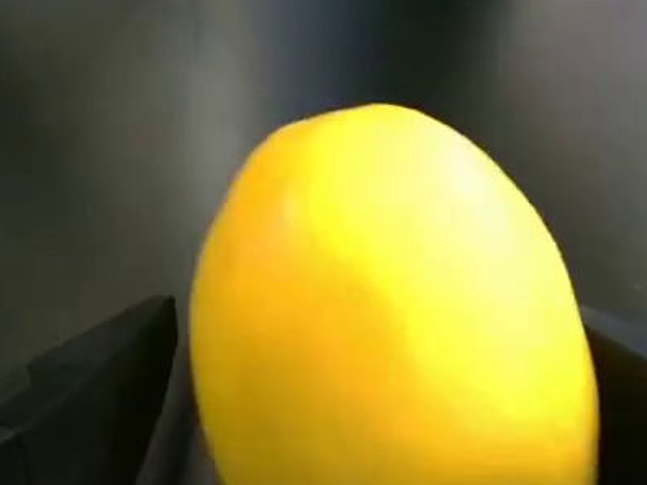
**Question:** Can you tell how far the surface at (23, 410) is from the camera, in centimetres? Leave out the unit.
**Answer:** 6.2

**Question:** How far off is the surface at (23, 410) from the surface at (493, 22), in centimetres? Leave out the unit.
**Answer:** 18.6

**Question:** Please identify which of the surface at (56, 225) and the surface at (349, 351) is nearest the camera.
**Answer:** surface at (349, 351)

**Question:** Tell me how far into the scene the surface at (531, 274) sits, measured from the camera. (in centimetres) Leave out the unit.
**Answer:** 7.2

